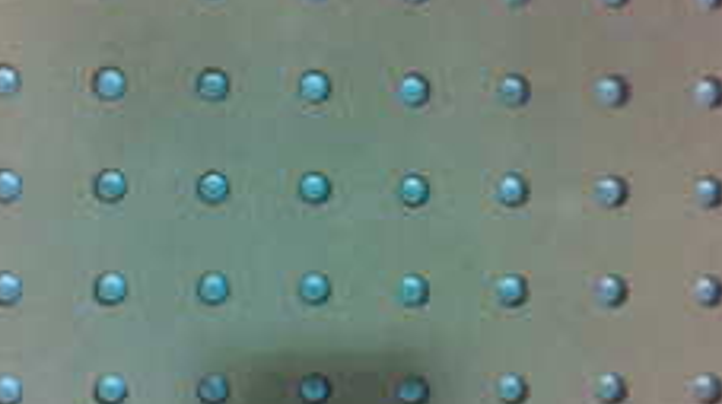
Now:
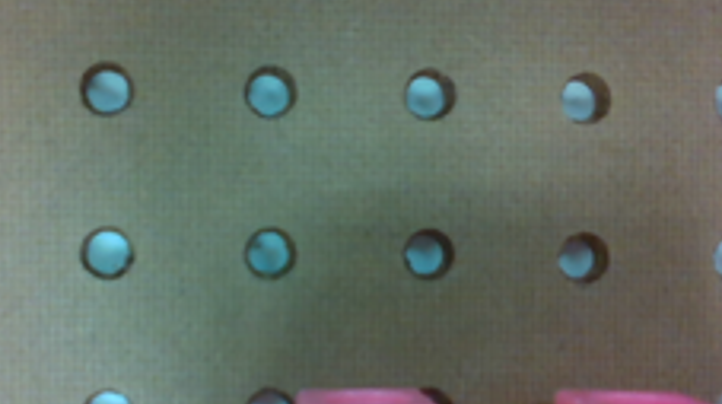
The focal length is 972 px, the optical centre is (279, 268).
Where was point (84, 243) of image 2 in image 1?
[95, 384]
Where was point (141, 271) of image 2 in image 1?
[131, 403]
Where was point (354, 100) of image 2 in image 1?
[266, 293]
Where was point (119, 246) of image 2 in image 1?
[117, 385]
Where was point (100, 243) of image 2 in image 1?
[105, 383]
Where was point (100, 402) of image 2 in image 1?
out of view
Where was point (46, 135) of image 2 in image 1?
[72, 318]
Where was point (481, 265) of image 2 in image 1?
[348, 397]
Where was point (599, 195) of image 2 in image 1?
[423, 352]
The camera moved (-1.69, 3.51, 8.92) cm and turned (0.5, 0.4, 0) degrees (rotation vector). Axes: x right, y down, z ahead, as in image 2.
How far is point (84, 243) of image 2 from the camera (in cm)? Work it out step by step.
In image 1: (95, 384)
Lens distortion: small
With the camera's turn undone = (95, 384) rotated by (-0.5, -0.4, 0) degrees = (88, 393)
Parallax in y = 393 - 243 = 150 px
Pixels from centre = 393 - 268 = 125 px
Depth = (focal length * move down - pixels from centre * move ahead) / parallax = (972 * 3.51 - 125 * 8.92) / 150 = (3411.72 - 1115) / 150 = 2296.72 / 150 = 15.3 cm
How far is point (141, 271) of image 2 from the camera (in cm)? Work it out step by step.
In image 1: (131, 403)
Lens distortion: small
With the camera's turn undone = (131, 403) rotated by (-0.5, -0.4, 0) degrees = (124, 412)
Parallax in y = 412 - 271 = 141 px
Pixels from centre = 412 - 268 = 144 px
Depth = (focal length * move down - pixels from centre * move ahead) / parallax = (972 * 3.51 - 144 * 8.92) / 141 = (3411.72 - 1284.48) / 141 = 2127.24 / 141 = 15.1 cm
